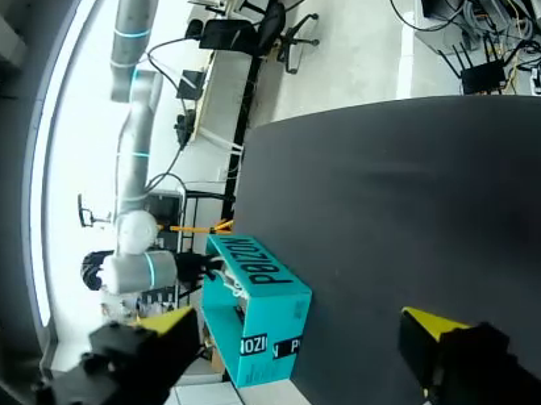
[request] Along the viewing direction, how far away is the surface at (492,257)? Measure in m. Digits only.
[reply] 0.26
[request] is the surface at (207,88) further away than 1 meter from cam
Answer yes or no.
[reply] Yes.
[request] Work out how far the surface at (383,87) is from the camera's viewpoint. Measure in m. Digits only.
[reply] 1.46
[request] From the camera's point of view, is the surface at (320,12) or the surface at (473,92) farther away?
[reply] surface at (320,12)
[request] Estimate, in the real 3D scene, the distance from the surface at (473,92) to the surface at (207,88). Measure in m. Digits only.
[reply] 2.44
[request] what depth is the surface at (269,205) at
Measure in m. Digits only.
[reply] 0.87
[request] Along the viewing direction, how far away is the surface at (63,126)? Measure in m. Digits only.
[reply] 2.49
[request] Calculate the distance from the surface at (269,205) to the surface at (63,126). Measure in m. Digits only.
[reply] 3.06
